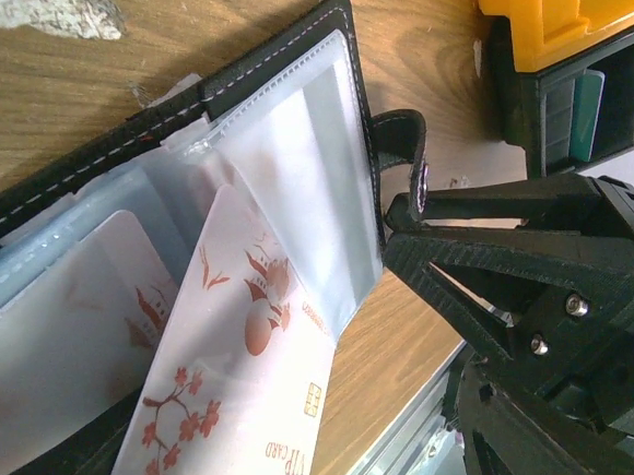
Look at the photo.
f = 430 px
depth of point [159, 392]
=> 67 millimetres
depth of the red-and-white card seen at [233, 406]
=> 85 millimetres
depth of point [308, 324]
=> 122 millimetres
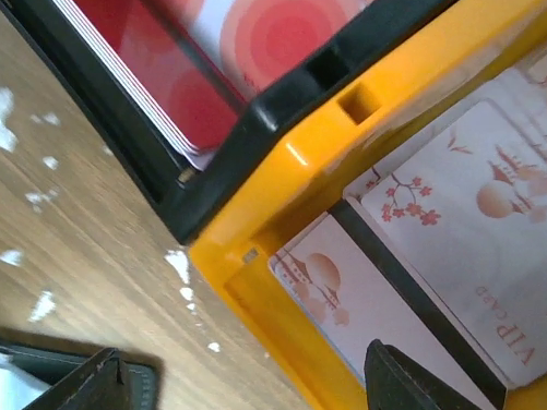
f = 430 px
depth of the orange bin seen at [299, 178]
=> 87 millimetres
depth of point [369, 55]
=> 88 millimetres
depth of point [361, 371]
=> 115 millimetres
